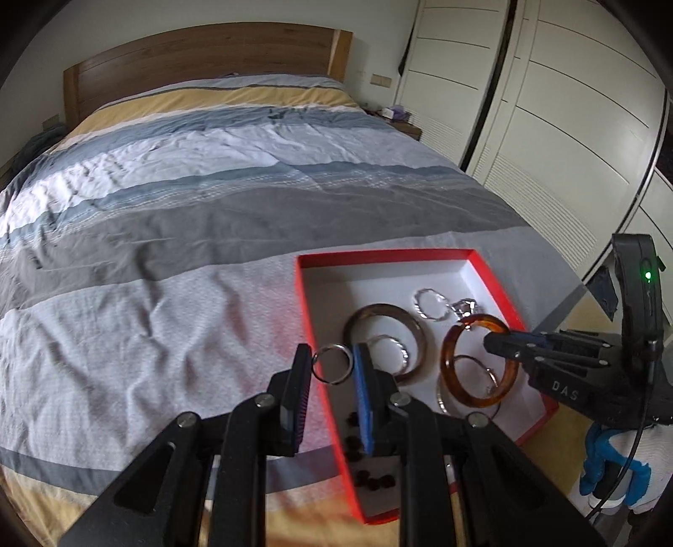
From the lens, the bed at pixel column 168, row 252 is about 9.4 inches away.
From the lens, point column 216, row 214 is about 11.9 inches away.
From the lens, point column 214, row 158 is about 17.2 inches away.
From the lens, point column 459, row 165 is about 50.6 inches away.
